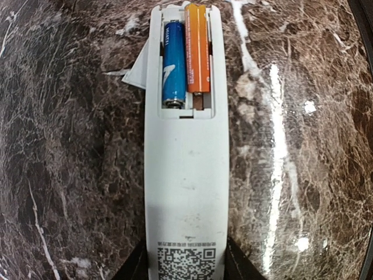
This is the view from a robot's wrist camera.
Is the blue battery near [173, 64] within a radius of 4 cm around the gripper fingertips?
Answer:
No.
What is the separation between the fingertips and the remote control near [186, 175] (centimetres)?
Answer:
4.2
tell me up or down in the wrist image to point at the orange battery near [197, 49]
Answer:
up
